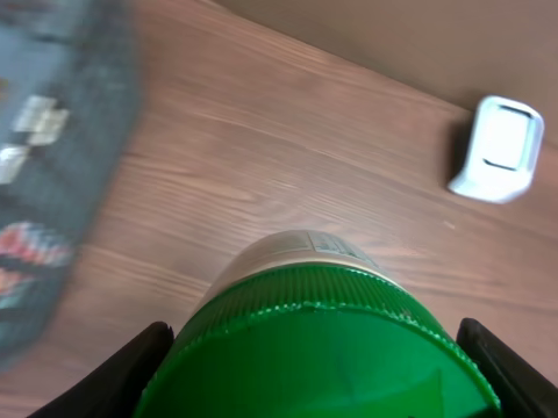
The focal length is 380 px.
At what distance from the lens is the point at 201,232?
0.468 metres

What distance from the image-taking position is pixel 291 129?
52.4 centimetres

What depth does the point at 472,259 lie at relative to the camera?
515 mm

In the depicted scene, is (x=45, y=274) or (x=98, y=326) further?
(x=98, y=326)

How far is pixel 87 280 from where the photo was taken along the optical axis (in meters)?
0.436

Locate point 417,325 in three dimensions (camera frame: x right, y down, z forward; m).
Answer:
(0.024, 0.020, 0.064)

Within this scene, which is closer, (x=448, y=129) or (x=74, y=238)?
(x=74, y=238)

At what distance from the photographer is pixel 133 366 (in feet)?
0.239

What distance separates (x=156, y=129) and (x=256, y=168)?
0.445 ft

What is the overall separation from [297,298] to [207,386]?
21 millimetres

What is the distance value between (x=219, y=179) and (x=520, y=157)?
1.332 feet

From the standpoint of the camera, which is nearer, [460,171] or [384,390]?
[384,390]

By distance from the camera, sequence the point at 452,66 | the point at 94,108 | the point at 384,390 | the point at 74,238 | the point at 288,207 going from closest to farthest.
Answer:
the point at 384,390
the point at 94,108
the point at 74,238
the point at 288,207
the point at 452,66

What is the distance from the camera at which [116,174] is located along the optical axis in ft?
1.547

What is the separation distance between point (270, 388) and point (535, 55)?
1.865 ft

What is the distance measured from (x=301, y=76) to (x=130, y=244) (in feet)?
1.071

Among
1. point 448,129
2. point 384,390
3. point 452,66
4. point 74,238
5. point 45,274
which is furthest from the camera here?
point 448,129

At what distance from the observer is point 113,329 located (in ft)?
1.400

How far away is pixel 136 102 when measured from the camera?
1.490 feet

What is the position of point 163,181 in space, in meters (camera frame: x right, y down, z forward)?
(-0.142, -0.034, 0.478)

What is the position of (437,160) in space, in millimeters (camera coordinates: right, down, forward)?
(237, -72, 547)

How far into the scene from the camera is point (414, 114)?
0.563m

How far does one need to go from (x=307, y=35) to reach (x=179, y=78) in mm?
203
